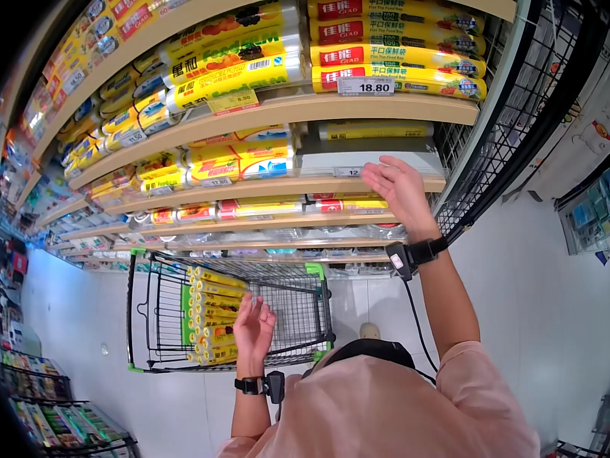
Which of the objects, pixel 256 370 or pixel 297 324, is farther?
pixel 297 324

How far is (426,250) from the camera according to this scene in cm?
34.7

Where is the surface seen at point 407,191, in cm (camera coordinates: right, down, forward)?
(17.1, -6.4, 36.9)

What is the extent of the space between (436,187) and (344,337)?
117.1cm

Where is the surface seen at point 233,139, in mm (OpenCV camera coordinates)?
(-179, -219, 535)

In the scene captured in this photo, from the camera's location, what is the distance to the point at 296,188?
69.6cm

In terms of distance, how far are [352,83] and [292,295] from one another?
97.5 centimetres

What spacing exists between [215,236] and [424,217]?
3.003 feet

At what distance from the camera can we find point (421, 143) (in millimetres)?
552

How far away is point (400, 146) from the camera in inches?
22.15

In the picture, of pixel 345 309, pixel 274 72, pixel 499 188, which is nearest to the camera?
pixel 274 72

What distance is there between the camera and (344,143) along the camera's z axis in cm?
59.7

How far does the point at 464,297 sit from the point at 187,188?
0.696 metres

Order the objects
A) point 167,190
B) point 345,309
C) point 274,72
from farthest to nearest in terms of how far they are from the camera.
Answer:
point 345,309 → point 167,190 → point 274,72

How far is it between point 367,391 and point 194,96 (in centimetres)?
57.7

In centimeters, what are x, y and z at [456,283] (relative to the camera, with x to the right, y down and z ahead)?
(24.1, 8.6, 31.5)

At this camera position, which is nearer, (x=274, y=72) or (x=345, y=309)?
(x=274, y=72)

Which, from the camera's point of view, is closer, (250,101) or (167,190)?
(250,101)

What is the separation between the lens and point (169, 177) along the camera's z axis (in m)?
0.602

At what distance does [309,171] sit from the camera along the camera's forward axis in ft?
1.815

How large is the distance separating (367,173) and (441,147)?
0.995 ft

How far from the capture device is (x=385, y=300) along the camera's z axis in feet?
4.648

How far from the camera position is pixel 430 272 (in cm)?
33.9
